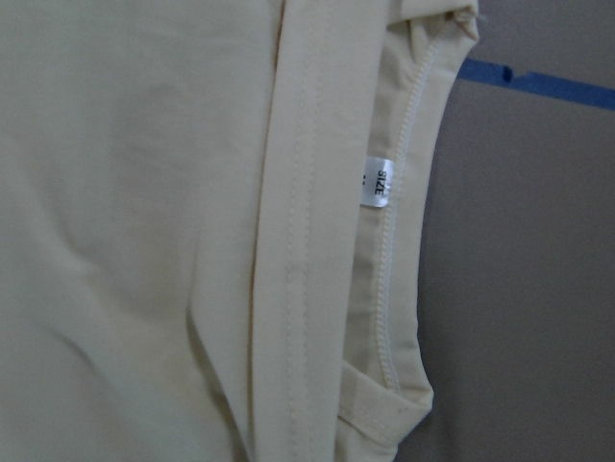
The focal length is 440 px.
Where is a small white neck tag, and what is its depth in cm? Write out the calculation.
Location: (379, 168)
Endpoints: (372, 206), (381, 158)
Size in pixels = √((381 − 372)² + (206 − 158)²) = 49 px
True size ≈ 2.3 cm
Distance = focal length × true size ÷ size in pixels = 440 × 2.3 ÷ 49 = 20.7 cm
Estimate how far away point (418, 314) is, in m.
0.21
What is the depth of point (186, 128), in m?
0.20
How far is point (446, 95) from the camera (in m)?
0.22
